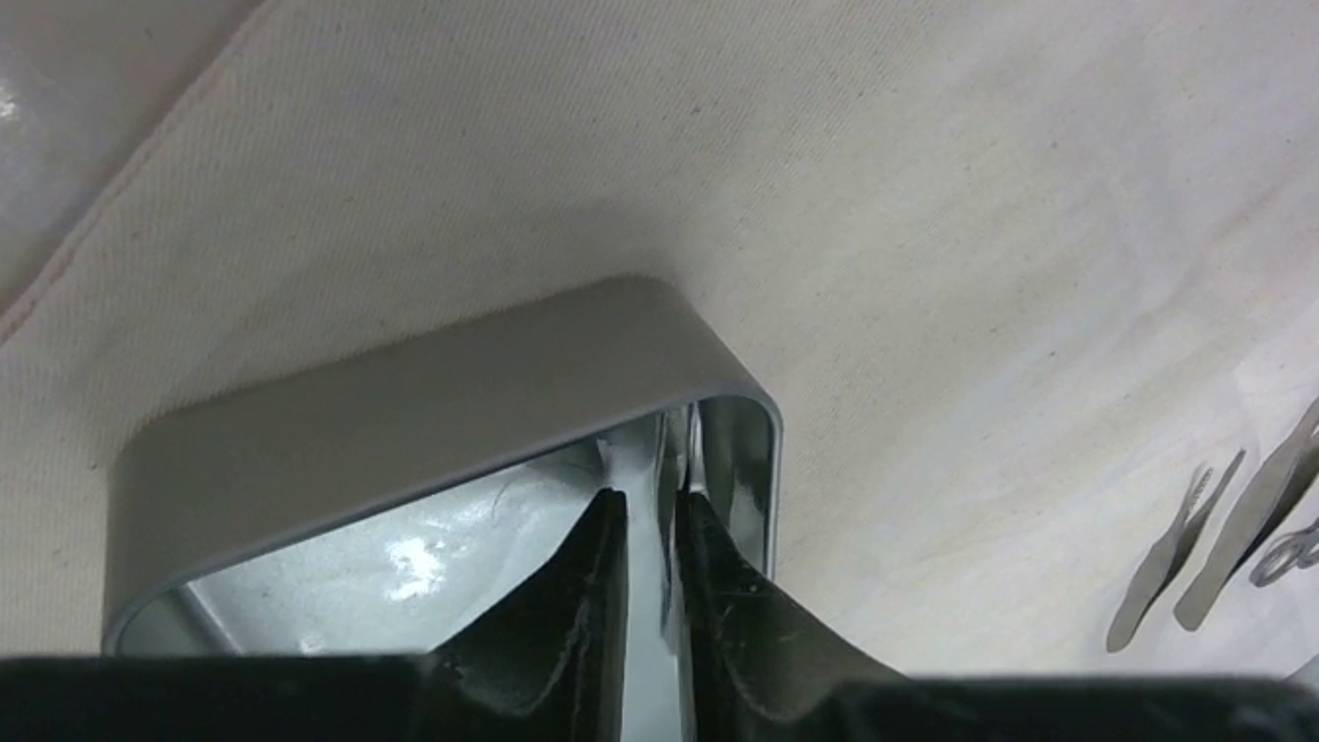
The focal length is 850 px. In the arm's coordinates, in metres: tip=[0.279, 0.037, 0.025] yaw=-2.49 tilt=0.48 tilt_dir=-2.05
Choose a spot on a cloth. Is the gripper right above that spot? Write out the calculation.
Cloth: at (1037, 179)
Where the gripper would land: (642, 499)
Offset right in the image ≈ 0.073 m
Offset up in the image ≈ 0.049 m
Image right, in the arm's axes = (cos(yaw), sin(yaw)) = (cos(-2.49), sin(-2.49)) = (-0.795, -0.606)
Image up, in the arm's axes = (-sin(yaw), cos(yaw)) = (0.606, -0.795)
Move = offset right · image right + offset up · image up = 0.073 · (-0.795, -0.606) + 0.049 · (0.606, -0.795) = (-0.028, -0.083) m
Target = tip + move = (0.279, 0.037) + (-0.028, -0.083) = (0.251, -0.046) m
Length of the move = √((-0.028)² + (-0.083)²) = 0.088 m
Lined up (within 0.02 m)? 0.088 ≥ 0.02, so no
